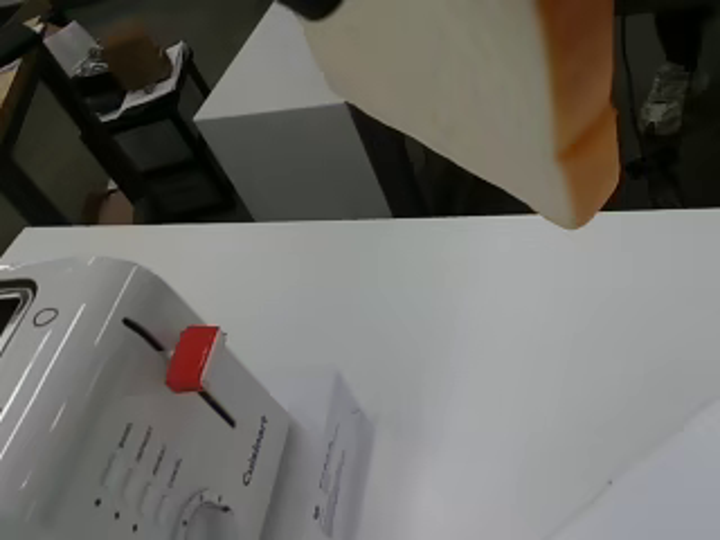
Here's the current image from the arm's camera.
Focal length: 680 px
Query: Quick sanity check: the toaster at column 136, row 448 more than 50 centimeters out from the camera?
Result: Nope
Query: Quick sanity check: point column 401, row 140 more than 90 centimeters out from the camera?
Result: Yep
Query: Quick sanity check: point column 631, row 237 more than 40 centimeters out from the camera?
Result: Yep
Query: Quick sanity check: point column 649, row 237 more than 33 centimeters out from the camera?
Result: Yep
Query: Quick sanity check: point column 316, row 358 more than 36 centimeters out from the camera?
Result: Yep
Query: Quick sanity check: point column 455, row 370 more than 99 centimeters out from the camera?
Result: Nope
